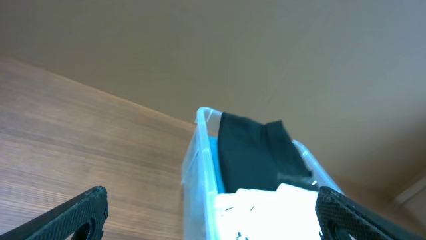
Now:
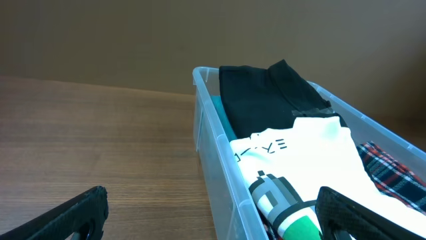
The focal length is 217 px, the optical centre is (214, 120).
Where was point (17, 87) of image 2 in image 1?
[24, 75]
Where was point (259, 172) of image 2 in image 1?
[237, 233]
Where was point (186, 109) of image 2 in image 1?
[180, 136]
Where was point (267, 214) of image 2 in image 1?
out of view
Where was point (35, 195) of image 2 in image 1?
[19, 198]
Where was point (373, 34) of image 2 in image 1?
[362, 111]
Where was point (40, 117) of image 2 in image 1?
[41, 113]
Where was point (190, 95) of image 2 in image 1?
[187, 123]
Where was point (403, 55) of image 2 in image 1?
[383, 135]
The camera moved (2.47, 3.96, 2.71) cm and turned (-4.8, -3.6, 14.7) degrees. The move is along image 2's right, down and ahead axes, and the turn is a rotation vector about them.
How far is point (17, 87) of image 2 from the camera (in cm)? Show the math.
Match in image 1: (24, 75)
Lens distortion: small
With the camera's turn undone = (24, 75) rotated by (4.8, 3.6, -14.7) degrees = (38, 105)
Shift in x = 38 − 17 = 21 px
Pixels from centre = 38 − 214 = -176 px
Depth = (focal length × move right − pixels from centre × move ahead) / shift = (217 × 2.47 − (-176) × 2.71) / 21 = (535.99 − (-476.96)) / 21 = 1012.95 / 21 = 48.2 cm
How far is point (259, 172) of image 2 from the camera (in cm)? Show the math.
Match in image 1: (237, 233)
Lens distortion: small
With the camera's turn undone = (237, 233) rotated by (4.8, 3.6, -14.7) degrees = (275, 201)
Shift in y = 201 − 172 = 29 px
Pixels from centre = 201 − 120 = 81 px
Depth = (focal length × move down − pixels from centre × move ahead) / shift = (217 × 3.96 − 81 × 2.71) / 29 = (859.32 − 219.51) / 29 = 639.81 / 29 = 22.1 cm
